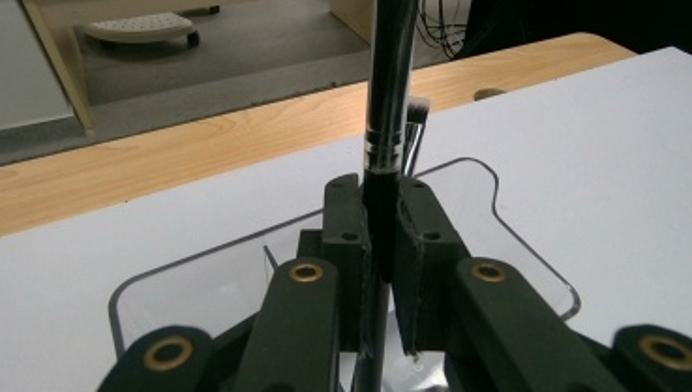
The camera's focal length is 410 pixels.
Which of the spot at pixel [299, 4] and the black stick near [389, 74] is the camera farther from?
The spot at pixel [299, 4].
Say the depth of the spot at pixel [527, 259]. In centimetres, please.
Approx. 14.2 cm.
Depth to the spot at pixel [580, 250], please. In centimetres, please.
Approx. 25.7 cm.
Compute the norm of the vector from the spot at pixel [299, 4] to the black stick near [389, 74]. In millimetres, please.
Approx. 2137 mm.
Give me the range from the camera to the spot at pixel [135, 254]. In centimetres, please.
Approx. 22.9 cm.
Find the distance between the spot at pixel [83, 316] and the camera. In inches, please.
Approx. 7.9 in.
